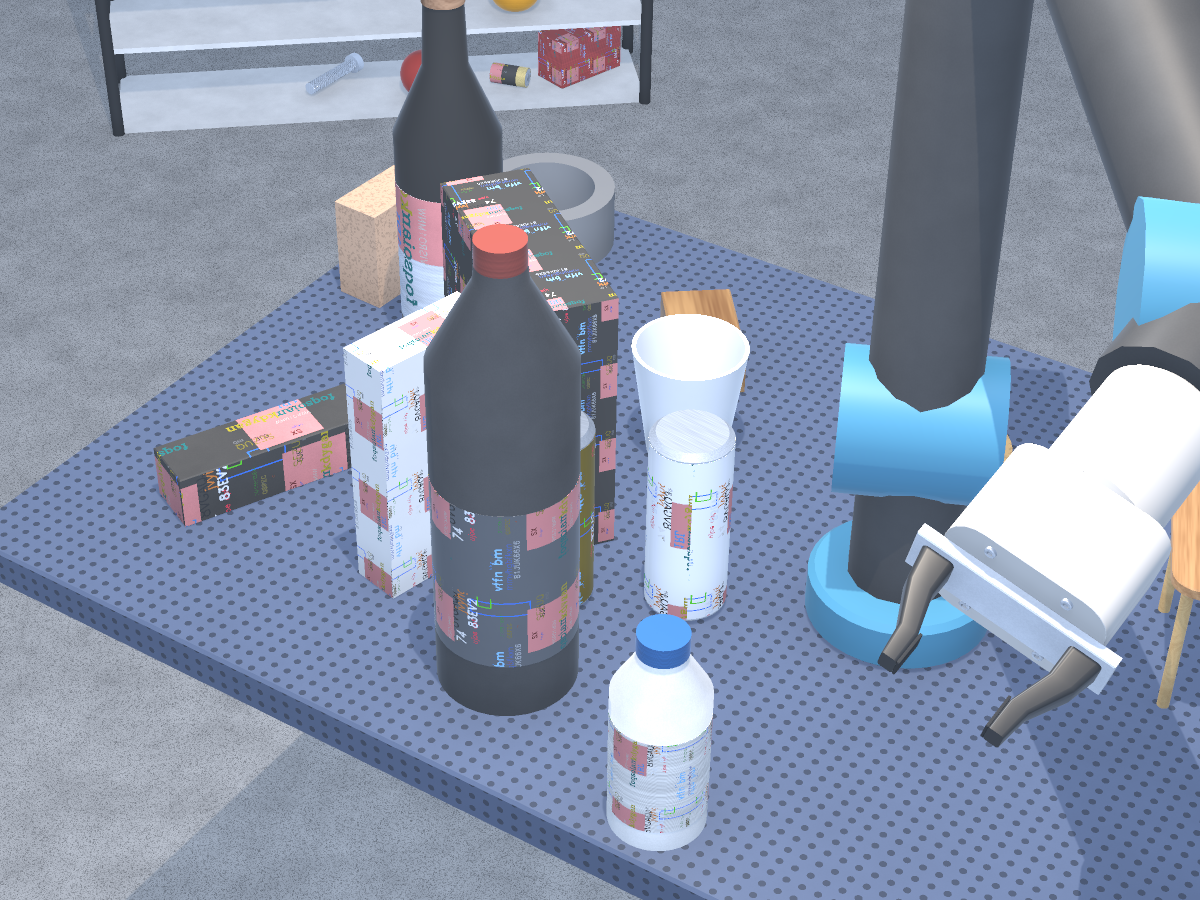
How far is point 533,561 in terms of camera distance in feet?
4.170

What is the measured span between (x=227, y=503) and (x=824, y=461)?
412mm

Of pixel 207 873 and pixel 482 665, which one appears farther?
pixel 207 873

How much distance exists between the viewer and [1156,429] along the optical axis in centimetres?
86.6

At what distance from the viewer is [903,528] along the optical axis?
4.390ft

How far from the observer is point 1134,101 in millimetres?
961

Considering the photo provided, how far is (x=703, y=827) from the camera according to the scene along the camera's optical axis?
126.8 centimetres

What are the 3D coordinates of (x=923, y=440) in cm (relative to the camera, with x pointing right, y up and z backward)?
(18.8, 0.6, -128.8)

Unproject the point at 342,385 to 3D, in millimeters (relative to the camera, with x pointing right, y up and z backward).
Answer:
(-179, 45, -1543)

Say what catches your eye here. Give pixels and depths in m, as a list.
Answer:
- cup (688, 358): 1.551 m

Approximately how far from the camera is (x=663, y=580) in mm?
1391

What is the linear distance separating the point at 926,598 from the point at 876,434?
46.1cm

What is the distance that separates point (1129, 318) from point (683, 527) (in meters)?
0.471

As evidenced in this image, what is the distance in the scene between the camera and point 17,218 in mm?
3307

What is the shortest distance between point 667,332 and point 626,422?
0.262 ft

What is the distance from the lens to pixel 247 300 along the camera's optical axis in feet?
10.297

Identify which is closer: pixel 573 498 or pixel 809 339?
pixel 573 498

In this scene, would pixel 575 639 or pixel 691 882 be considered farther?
pixel 575 639
